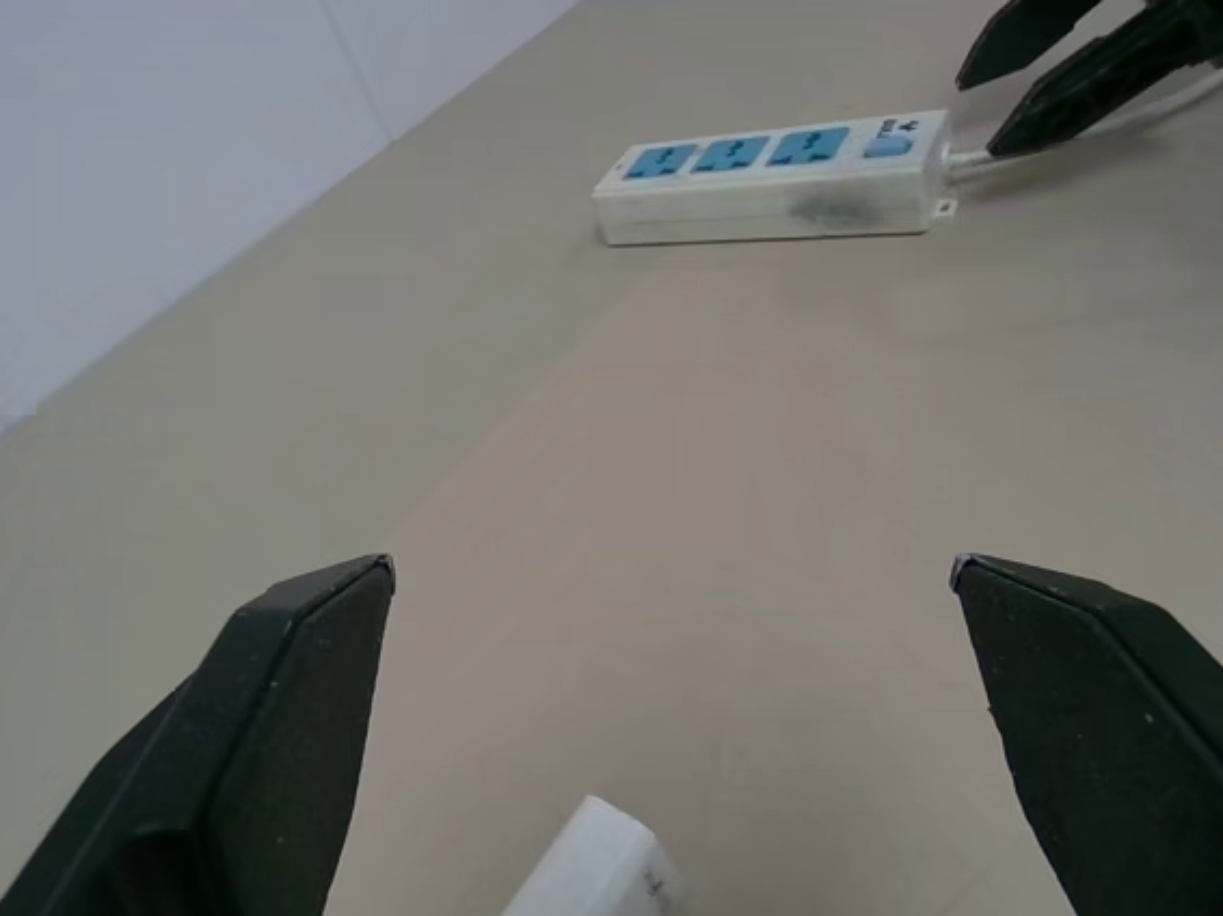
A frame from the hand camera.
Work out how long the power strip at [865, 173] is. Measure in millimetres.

170 millimetres

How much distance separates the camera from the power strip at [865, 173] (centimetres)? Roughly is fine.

37 centimetres

